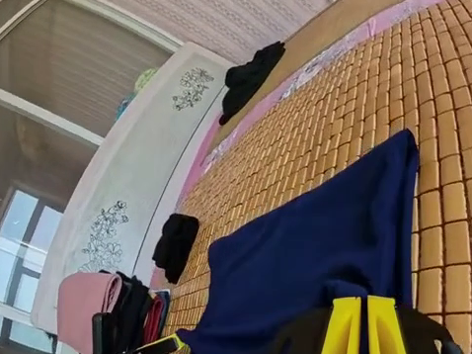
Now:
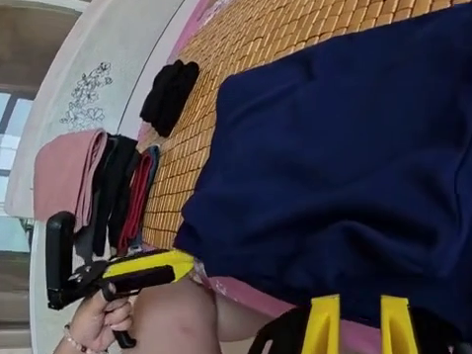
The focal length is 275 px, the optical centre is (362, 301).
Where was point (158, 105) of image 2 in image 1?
[166, 255]
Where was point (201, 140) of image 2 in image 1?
[199, 297]
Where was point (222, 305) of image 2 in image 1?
out of view
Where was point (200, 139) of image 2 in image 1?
[198, 296]
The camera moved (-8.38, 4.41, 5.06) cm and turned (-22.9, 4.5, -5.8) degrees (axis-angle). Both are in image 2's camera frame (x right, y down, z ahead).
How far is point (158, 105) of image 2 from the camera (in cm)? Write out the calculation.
In image 1: (166, 255)
Lens distortion: too large to triangulate
Depth by eye ≈ 47.2 cm
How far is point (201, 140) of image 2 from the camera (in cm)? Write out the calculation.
In image 1: (199, 297)
Lens distortion: too large to triangulate
Depth by eye ≈ 39.5 cm
